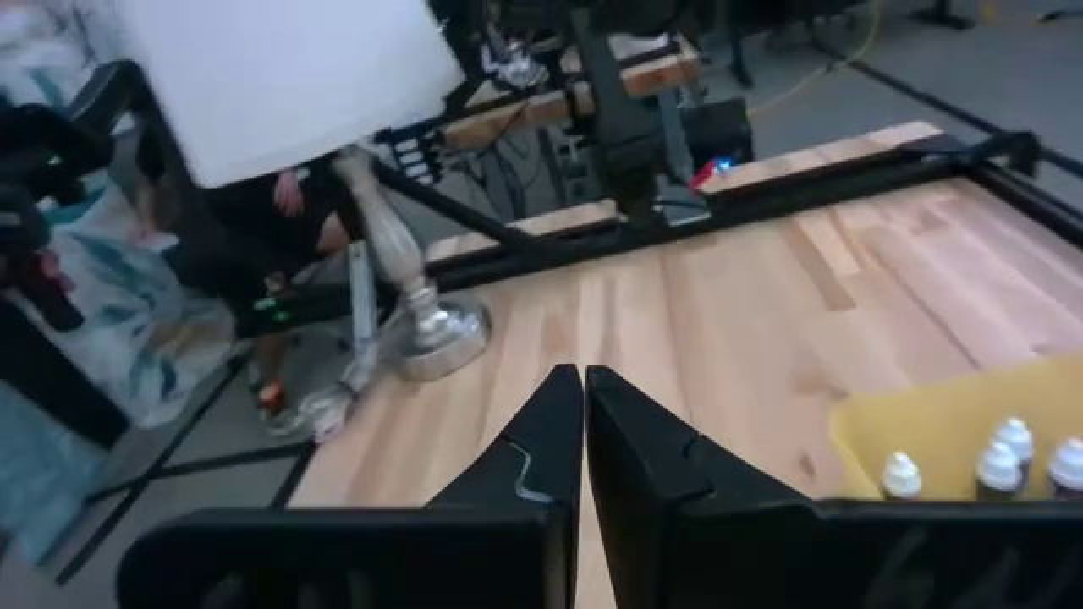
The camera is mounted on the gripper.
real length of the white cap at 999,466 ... 1 in
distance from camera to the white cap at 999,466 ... 12 in
